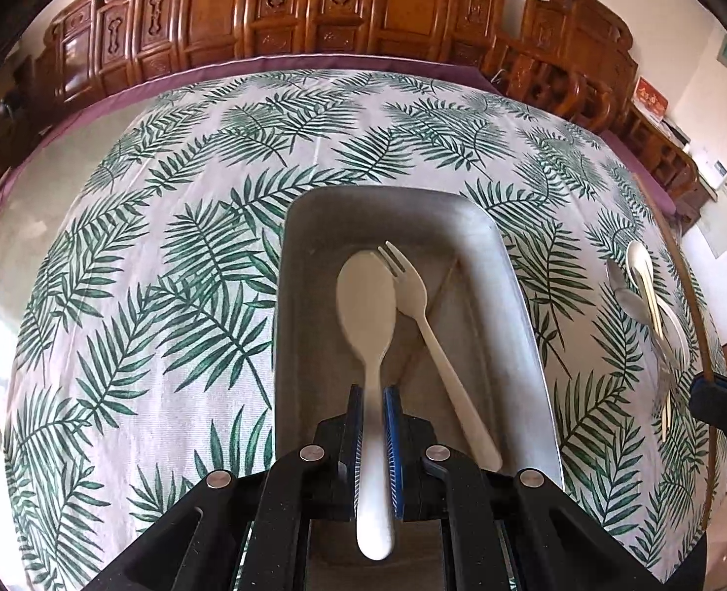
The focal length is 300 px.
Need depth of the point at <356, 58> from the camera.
766 millimeters
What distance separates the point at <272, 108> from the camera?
323 millimeters
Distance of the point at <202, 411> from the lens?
147 millimeters
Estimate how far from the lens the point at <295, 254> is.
165 millimeters
